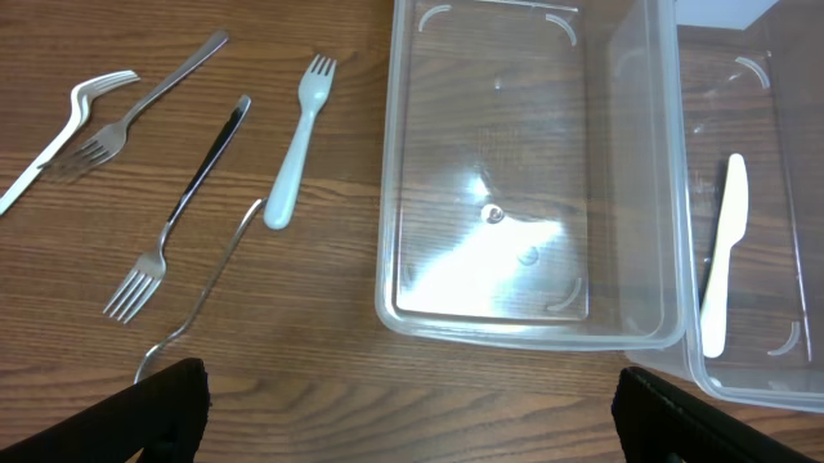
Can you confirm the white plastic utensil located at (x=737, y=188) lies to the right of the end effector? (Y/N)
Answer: Y
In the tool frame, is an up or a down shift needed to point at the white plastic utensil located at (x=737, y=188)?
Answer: In the tool frame, the vertical direction toward the white plastic utensil located at (x=737, y=188) is down.
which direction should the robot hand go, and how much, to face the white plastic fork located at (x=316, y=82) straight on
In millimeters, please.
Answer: The offset is 84 mm left and 30 mm up.
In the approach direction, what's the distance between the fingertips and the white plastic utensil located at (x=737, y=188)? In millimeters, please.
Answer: 273 mm ahead.
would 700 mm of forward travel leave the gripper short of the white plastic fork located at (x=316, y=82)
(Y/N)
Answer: N
